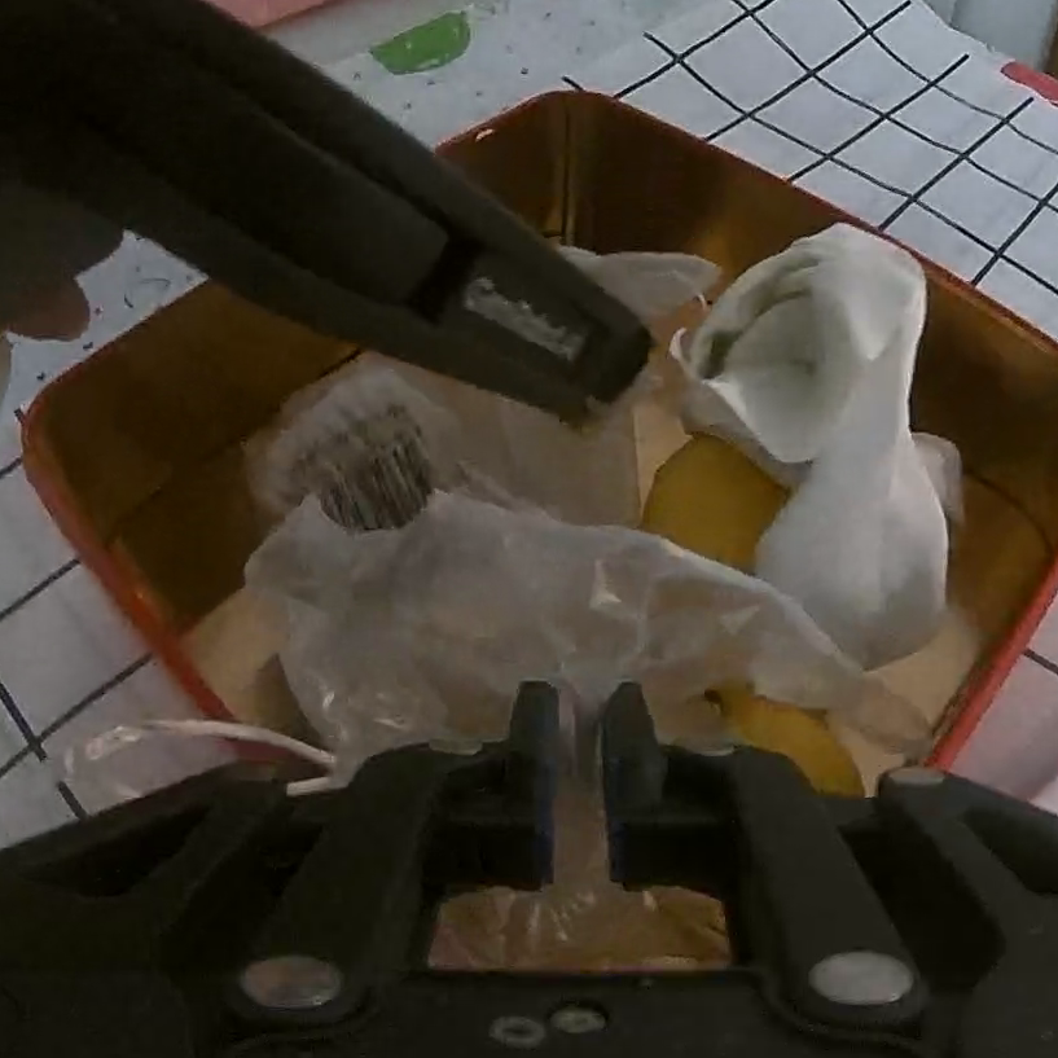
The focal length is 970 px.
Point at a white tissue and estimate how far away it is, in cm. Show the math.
Location: (798, 364)
Edges: (786, 251), (863, 666)
Apparent span = √((863 - 786)² + (666 - 251)²) = 422 px
Real span ≈ 8.1 cm
Distance from the camera = focal length × real span / apparent span = 970 × 8.1 / 422 = 18.6 cm
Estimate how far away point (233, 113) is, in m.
0.07
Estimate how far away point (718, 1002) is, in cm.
5.5
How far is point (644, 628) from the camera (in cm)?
14.8
